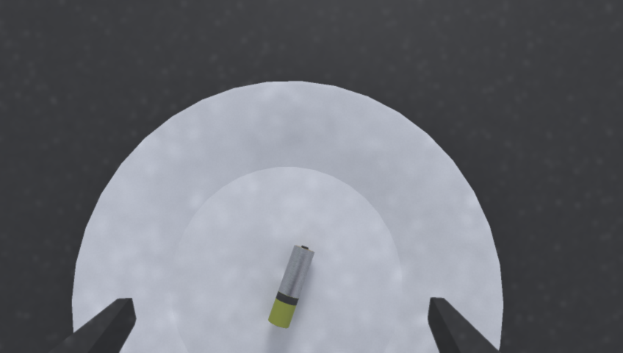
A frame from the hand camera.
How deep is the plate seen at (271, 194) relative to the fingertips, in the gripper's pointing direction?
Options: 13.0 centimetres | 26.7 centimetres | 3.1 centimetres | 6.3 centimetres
13.0 centimetres
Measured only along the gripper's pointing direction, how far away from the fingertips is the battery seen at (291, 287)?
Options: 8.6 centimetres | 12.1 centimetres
8.6 centimetres
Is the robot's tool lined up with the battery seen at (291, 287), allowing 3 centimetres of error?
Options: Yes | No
No
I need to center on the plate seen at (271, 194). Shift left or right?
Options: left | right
left
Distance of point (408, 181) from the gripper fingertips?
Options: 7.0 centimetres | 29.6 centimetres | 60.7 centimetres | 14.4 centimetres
14.4 centimetres
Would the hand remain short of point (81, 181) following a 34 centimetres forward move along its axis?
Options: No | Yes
No
